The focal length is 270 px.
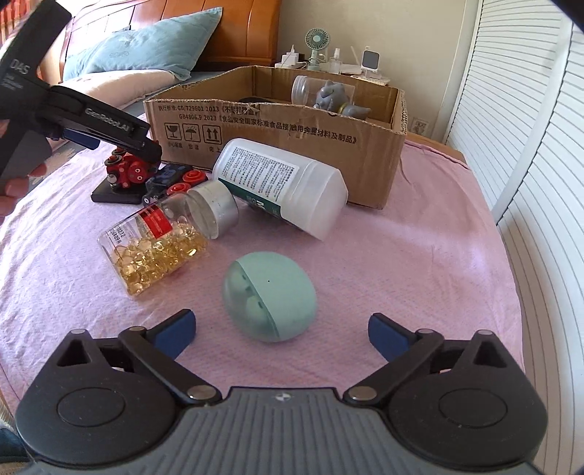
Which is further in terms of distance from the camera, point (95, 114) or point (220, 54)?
point (220, 54)

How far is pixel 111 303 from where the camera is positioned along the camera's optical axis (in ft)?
0.505

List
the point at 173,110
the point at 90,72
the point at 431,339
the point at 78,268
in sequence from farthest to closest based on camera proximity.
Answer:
the point at 90,72, the point at 173,110, the point at 78,268, the point at 431,339

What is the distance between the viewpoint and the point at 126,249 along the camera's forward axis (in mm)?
137

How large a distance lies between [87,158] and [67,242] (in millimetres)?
180

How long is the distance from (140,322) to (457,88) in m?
1.388

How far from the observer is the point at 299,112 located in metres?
0.188

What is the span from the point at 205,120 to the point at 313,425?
0.242 m

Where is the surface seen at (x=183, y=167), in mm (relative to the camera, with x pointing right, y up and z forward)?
(-87, 73, 219)

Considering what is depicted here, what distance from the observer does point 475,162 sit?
708 mm

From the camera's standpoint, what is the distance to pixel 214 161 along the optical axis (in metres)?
0.250

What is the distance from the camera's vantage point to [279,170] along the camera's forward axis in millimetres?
162

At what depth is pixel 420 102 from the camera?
102.7 centimetres

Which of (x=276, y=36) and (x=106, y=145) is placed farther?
(x=276, y=36)

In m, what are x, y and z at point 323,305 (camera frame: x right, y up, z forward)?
(0.025, -0.034, 0.165)

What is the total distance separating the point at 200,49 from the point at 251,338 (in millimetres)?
1176

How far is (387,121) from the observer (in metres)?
0.373

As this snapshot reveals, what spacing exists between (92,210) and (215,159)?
0.135 metres

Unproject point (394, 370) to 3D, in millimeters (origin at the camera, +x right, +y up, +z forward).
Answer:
(30, -33, 65)

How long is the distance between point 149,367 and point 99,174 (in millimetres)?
298

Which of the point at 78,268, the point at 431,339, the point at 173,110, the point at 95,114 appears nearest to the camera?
the point at 431,339

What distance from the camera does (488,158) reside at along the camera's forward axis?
611 mm

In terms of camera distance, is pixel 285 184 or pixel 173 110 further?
pixel 173 110
